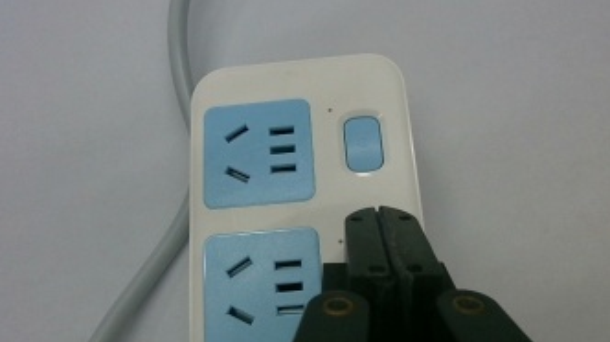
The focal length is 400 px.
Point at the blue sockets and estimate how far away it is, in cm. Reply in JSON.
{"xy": [254, 153], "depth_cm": 12.4}
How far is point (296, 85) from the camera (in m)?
0.130
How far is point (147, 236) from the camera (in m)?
0.149
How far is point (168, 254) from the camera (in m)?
0.144
